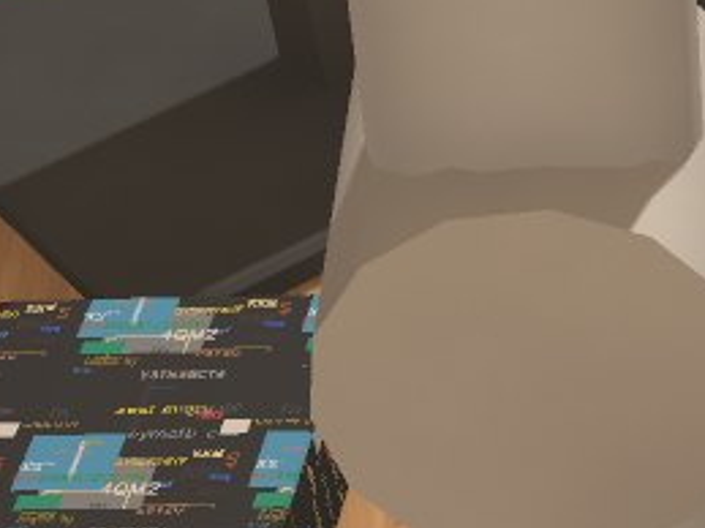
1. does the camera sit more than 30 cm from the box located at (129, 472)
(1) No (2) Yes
(2)
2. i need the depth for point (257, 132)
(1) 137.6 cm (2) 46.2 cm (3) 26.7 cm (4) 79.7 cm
(4)
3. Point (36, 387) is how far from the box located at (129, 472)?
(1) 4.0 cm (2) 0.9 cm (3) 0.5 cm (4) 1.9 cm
(1)
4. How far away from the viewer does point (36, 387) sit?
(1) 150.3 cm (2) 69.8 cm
(2)
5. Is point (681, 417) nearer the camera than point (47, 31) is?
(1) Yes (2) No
(1)
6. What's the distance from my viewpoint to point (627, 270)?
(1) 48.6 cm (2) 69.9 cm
(1)
